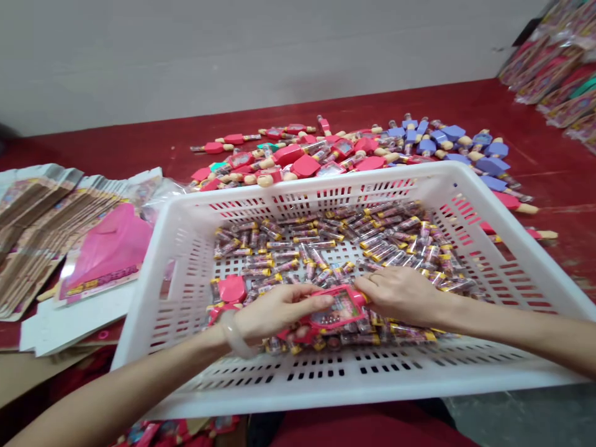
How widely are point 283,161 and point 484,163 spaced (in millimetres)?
577

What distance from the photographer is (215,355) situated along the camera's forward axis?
20.4cm

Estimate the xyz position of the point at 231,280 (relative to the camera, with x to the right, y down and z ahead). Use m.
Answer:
(-0.208, 0.237, 0.628)

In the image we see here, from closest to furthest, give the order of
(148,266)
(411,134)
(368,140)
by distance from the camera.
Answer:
(148,266) → (368,140) → (411,134)

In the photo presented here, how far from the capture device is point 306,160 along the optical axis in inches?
17.64

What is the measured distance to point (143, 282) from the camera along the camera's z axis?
31.7 centimetres

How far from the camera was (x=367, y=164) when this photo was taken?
478 mm

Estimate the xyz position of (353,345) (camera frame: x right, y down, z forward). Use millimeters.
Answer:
(102, 296, 353)

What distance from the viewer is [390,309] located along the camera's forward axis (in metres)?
0.216

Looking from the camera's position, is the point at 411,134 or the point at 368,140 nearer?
the point at 368,140

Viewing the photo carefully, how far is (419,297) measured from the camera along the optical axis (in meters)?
0.214

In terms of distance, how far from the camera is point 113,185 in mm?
705

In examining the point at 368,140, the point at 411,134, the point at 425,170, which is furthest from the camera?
the point at 411,134

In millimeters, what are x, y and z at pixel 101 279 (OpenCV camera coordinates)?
(-495, 187, 514)

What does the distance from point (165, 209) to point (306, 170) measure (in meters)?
0.306

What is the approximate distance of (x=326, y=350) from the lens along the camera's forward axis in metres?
0.346

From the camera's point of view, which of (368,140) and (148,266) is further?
(368,140)

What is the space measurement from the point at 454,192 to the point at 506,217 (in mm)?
119

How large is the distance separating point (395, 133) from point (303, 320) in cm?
80.6

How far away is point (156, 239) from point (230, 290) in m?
0.355

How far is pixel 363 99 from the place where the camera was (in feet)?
2.855

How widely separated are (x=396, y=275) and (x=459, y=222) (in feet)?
0.906
